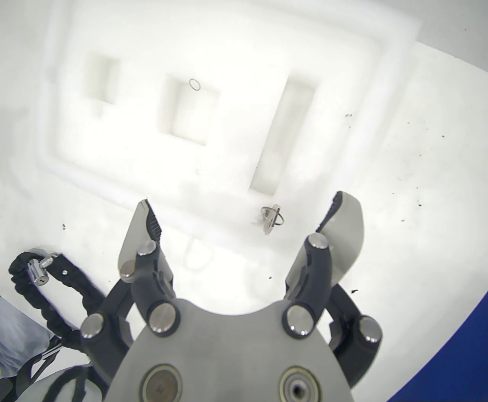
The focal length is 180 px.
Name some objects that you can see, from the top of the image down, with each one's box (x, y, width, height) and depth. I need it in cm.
- white foam tray: [36, 0, 382, 259], 14.8 cm
- silver metal ring: [189, 78, 12, 13], 14.7 cm

